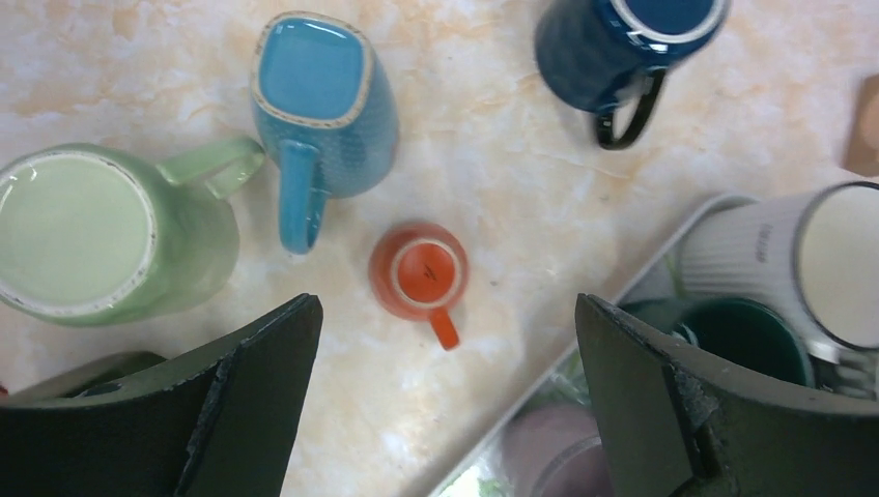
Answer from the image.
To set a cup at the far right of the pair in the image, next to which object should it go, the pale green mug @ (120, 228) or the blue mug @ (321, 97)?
the blue mug

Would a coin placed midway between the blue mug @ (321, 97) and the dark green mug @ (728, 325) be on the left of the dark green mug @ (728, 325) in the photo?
yes

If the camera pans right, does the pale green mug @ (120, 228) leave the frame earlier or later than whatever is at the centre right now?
earlier

